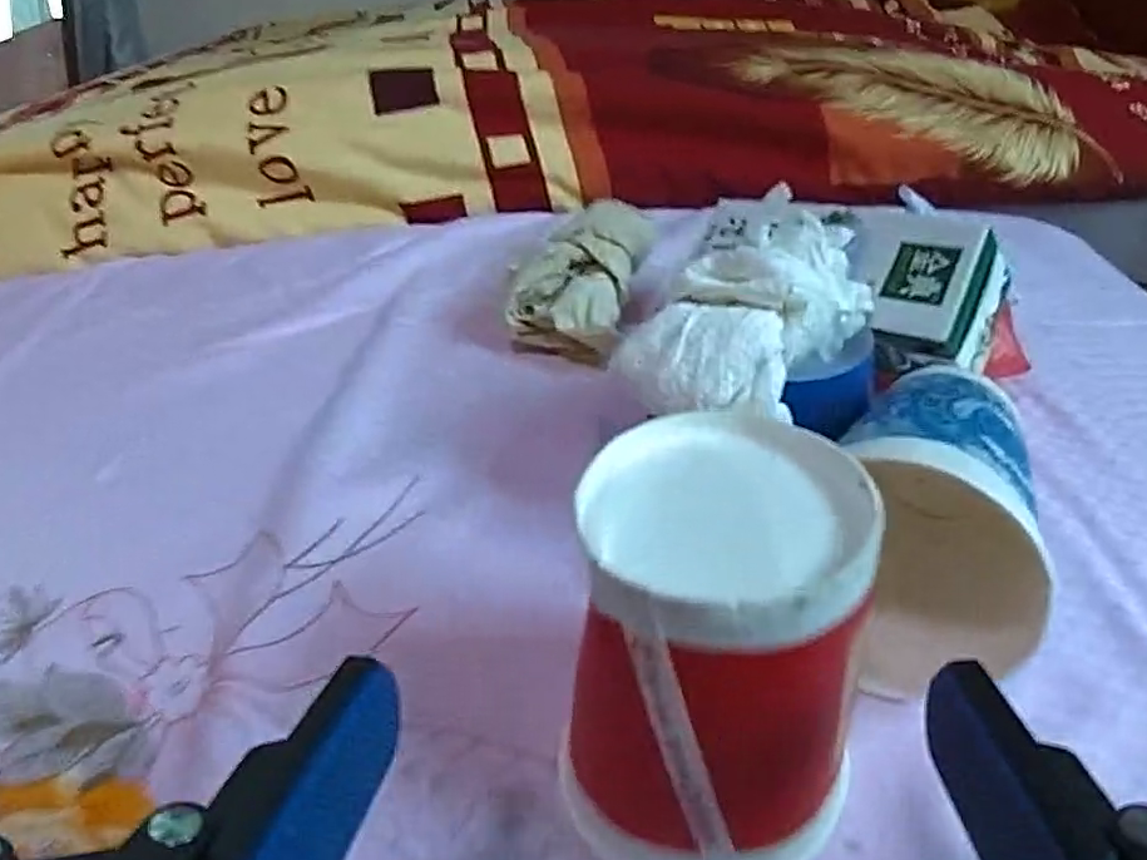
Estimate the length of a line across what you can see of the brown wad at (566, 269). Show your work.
Physical span ≈ 4.8 cm
Opposite edges: (529, 254), (628, 294)
Span in pixels = √((628 - 529)² + (294 - 254)²) = 107 px
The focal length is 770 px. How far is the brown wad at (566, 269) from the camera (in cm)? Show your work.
Distance = focal length · physical span / span in pixels = 770 · 4.8 / 107 = 34.5 cm
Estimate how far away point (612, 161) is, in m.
0.49
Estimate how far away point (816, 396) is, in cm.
21.8
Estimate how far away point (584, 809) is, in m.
0.15
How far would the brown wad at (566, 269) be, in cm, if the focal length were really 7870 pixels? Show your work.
Distance = focal length · physical span / span in pixels = 7870 · 4.8 / 107 = 353.0 cm
